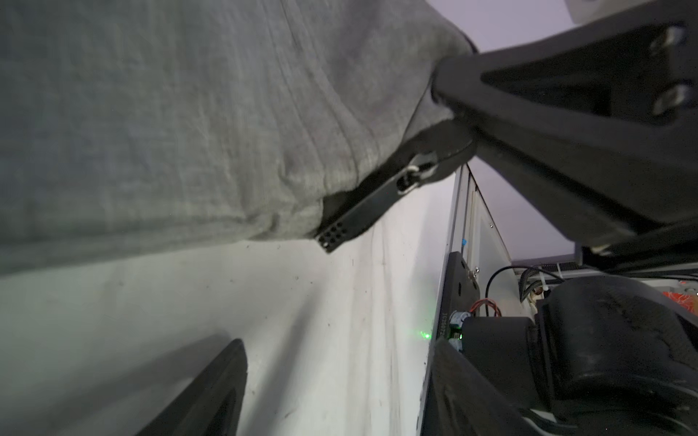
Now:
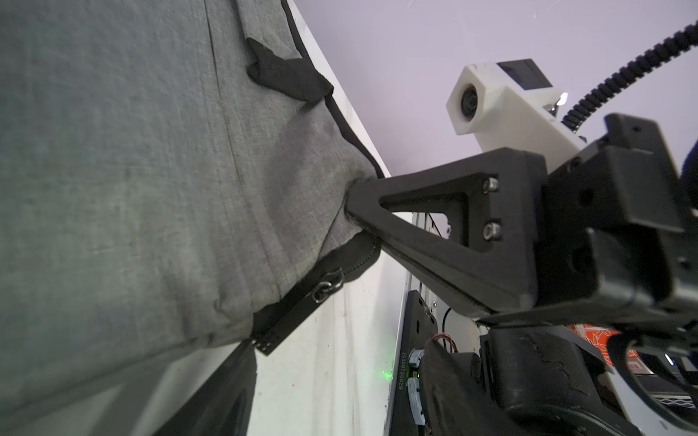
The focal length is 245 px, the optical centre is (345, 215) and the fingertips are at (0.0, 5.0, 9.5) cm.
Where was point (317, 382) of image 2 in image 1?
[354, 326]
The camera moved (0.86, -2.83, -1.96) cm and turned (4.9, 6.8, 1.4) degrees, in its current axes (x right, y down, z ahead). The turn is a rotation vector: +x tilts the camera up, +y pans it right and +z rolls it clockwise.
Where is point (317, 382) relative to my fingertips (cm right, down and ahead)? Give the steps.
Same point in image 1: (354, 326)
Lens distortion: small, but non-square pixels can throw off triangulation
Depth ≈ 16.5 cm
Right of the camera ≈ -1.8 cm
Down from the camera ≈ 10.6 cm
From the fingertips = (right, down, depth) - fingertips = (-1.8, 10.6, 16.5) - (0.0, 5.0, 9.5) = (-1.8, 5.6, 7.0) cm
Between the fingers? no
